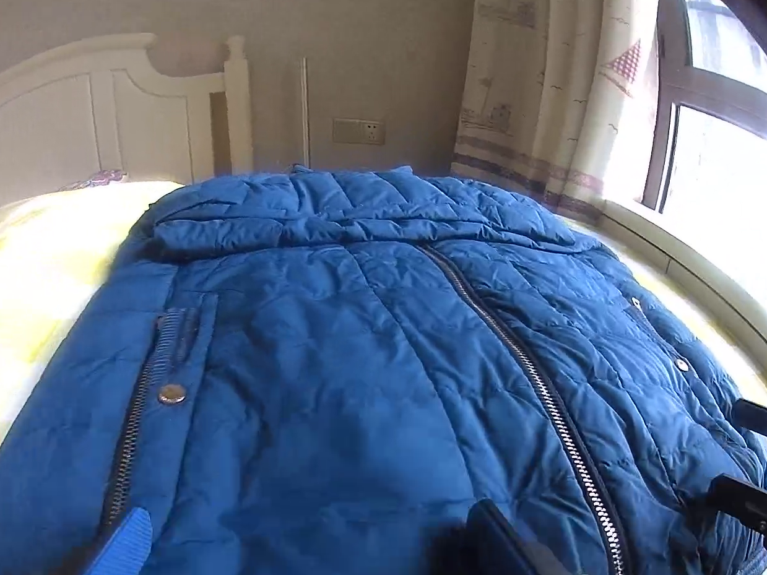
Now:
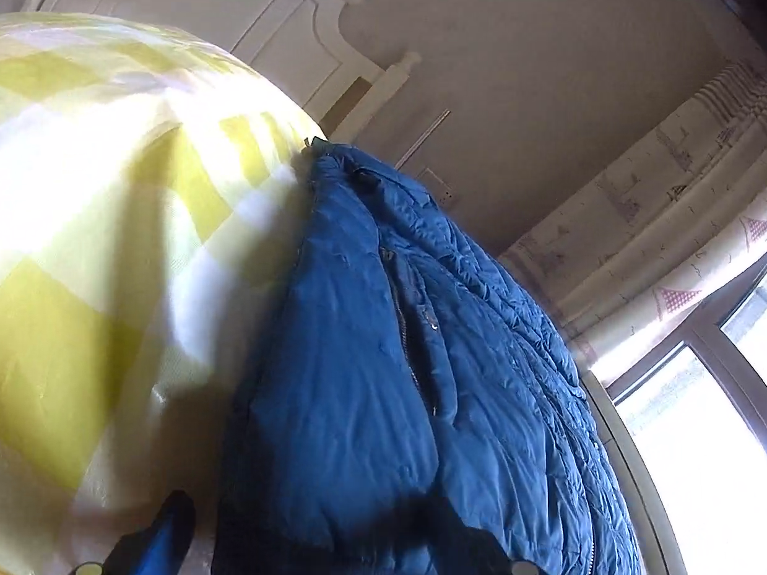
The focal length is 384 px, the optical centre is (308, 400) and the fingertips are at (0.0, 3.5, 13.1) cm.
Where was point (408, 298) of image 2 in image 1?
[149, 377]
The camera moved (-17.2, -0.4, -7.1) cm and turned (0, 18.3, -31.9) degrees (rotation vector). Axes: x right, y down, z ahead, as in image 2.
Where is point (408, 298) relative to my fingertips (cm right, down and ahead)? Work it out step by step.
Same point in image 1: (149, 377)
Lens distortion: small
With the camera's turn undone = (149, 377) rotated by (0, -18.3, 31.9) degrees = (32, 238)
Parallax in x = 32 - 408 = -376 px
Pixels from centre = 32 - 308 = -276 px
Depth = (focal length × move right - pixels from centre × move ahead) / parallax = (384 × (-17.2) - (-276) × (-7.1)) / (-376) = (-6604.8 - 1959.6) / (-376) = -8564.4 / (-376) = 22.8 cm
Right of the camera ≈ 6.2 cm
Down from the camera ≈ -6.4 cm
Offset = (right, down, depth) - fingertips = (6.2, -6.4, 22.8) - (0.0, 3.5, 13.1) = (6.2, -9.9, 9.7) cm
Between the fingers? no
